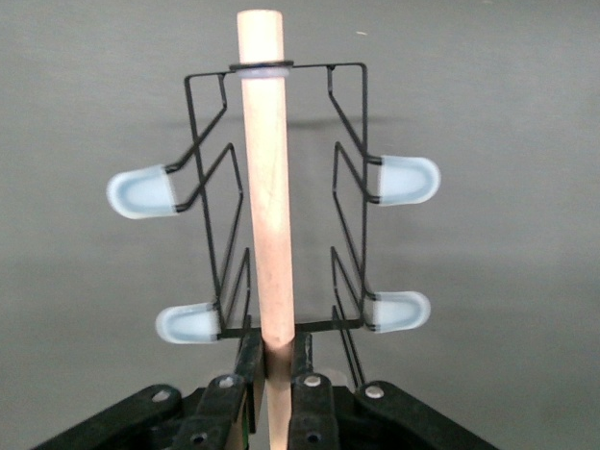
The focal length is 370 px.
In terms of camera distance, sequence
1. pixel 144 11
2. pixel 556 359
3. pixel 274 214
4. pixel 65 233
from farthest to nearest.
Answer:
pixel 556 359
pixel 65 233
pixel 144 11
pixel 274 214

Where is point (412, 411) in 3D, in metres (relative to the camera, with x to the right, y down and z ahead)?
(0.031, 0.051, 0.100)

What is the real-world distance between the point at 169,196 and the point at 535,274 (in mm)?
425

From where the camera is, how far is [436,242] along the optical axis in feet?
1.352

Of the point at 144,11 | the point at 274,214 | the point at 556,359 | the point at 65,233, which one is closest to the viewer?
the point at 274,214

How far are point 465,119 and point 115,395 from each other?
1.658 ft

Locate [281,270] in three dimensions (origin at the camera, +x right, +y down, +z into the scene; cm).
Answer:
(-0.7, 1.7, 13.8)

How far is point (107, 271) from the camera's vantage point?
41.3 cm

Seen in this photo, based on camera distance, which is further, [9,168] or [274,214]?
[9,168]

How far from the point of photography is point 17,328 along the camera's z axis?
16.63 inches

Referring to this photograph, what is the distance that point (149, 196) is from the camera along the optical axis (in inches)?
5.72

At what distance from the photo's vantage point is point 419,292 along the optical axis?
0.421 m

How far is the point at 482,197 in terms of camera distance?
40.4 cm

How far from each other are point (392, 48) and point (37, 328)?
49.5 centimetres

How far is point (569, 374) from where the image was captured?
0.441 meters

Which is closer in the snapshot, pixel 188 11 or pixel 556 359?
pixel 188 11

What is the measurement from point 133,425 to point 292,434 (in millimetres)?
44

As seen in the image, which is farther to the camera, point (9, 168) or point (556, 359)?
point (556, 359)

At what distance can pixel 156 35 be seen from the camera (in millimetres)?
375

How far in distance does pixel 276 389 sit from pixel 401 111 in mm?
323

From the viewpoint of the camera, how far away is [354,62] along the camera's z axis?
1.249 feet

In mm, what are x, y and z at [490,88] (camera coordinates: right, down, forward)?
(199, -142, 386)

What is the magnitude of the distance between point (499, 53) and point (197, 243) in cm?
37.5
